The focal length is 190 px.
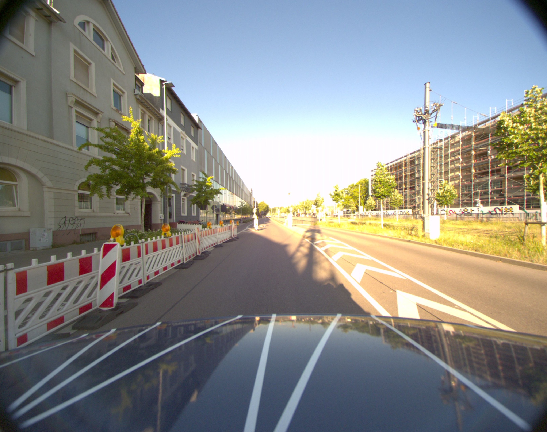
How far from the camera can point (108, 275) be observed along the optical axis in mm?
3007

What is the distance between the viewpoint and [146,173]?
9585 mm

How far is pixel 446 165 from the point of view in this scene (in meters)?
49.1

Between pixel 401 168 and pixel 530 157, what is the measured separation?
7015 centimetres

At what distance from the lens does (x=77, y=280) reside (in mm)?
2860

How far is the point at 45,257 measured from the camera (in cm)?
786

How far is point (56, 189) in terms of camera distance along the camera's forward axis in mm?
9442

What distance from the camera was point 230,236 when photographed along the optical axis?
42.4 ft

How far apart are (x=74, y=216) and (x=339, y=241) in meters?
14.8

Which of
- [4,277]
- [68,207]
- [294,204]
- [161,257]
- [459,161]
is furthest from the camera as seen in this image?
[294,204]

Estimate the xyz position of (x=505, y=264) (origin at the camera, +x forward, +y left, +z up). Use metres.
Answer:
(5.41, -6.51, -1.31)

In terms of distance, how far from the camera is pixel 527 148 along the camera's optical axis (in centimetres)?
714

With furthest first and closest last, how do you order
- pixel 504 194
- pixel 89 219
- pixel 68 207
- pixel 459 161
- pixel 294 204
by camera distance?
pixel 294 204 → pixel 459 161 → pixel 504 194 → pixel 89 219 → pixel 68 207

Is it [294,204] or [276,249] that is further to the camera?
[294,204]

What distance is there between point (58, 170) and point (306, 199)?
41653 millimetres

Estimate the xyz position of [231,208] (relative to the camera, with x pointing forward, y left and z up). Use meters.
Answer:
(65.50, 14.67, 3.19)

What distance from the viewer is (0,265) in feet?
21.6

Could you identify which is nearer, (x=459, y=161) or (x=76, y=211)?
(x=76, y=211)

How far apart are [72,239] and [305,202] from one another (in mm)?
46151

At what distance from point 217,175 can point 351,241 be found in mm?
35202

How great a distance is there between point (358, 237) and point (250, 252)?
8429mm

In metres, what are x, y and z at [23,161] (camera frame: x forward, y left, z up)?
(8.18, 10.69, 2.40)
